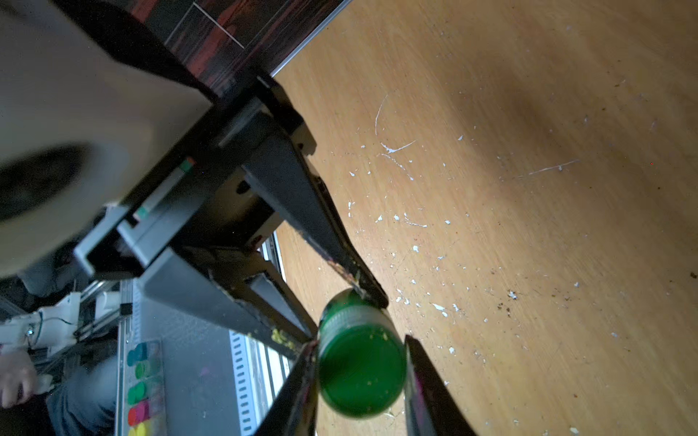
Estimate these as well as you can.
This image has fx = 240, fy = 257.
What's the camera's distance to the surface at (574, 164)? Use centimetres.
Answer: about 26.2 cm
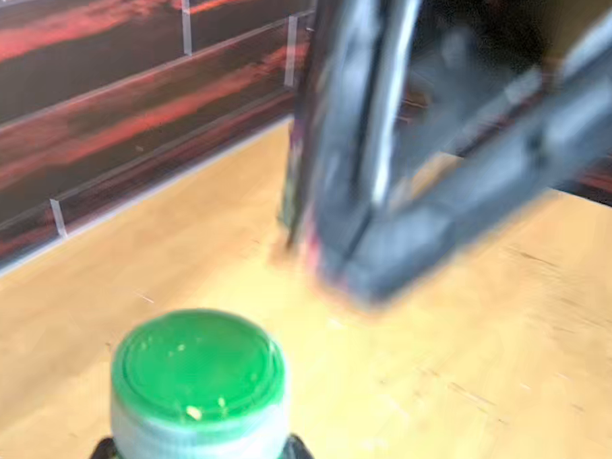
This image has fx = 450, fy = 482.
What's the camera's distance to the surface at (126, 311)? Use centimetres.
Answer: about 43.1 cm
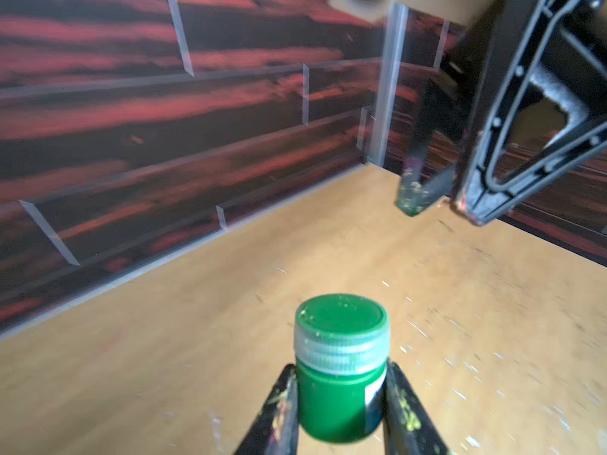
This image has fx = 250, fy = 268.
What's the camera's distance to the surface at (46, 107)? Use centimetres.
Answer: about 32.0 cm
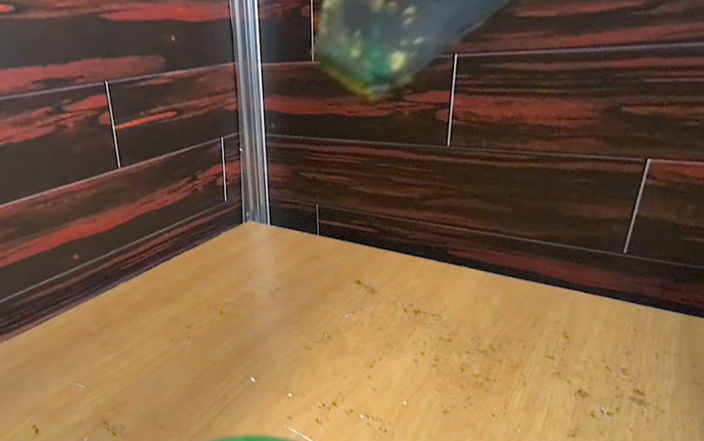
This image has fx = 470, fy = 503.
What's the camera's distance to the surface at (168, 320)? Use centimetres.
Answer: about 55.0 cm
